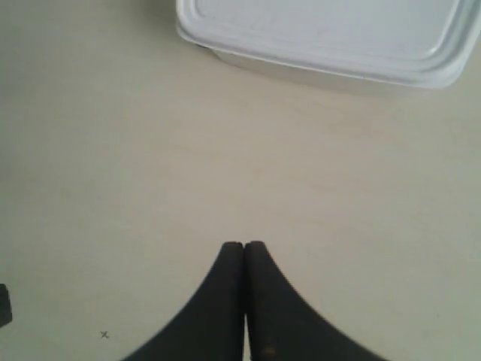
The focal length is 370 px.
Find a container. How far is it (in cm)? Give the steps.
Pixel: (323, 34)
Edge pixels: (203, 47), (474, 47)
Apparent size = 474 - 203 = 271 px
Actual size ≈ 16.6 cm
Depth = focal length * actual size / apparent size = 370 * 16.6 / 271 = 22.7 cm
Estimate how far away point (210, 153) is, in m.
0.321
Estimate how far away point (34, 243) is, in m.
0.372
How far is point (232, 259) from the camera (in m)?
0.102
